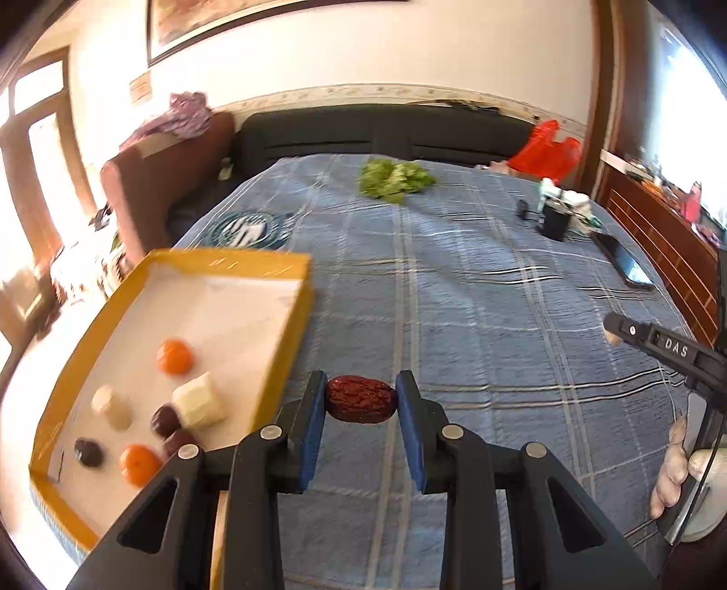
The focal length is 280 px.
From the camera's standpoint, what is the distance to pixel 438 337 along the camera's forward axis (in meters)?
0.244

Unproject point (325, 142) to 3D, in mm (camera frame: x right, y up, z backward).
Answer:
(-201, 823, -1336)

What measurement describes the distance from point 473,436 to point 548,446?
15.8cm

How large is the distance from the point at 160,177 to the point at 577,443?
1.564 metres

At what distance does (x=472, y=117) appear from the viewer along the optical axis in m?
1.195

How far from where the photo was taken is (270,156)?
1.376m

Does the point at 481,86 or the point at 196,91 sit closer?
the point at 196,91

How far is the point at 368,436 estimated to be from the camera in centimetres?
17.8

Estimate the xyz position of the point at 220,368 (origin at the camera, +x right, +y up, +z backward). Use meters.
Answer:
(-0.124, -0.063, -0.213)

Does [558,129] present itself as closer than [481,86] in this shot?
Yes

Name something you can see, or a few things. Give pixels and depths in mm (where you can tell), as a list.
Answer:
- pale cube (198, 401): 160 mm
- wrinkled dark red date (360, 399): 105 mm
- beige round fruit (111, 407)
- dark sofa (386, 132): 1277 mm
- yellow box (291, 336): 213 mm

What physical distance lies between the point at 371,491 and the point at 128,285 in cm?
33.4

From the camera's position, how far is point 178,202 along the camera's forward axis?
113.6 centimetres

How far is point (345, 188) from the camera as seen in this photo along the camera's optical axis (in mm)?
496

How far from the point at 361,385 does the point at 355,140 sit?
4.859ft

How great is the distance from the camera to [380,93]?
51.77 inches

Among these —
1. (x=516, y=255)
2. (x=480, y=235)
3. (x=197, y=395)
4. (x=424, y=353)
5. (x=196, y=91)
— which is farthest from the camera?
(x=196, y=91)

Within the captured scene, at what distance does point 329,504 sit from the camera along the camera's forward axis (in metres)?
0.140
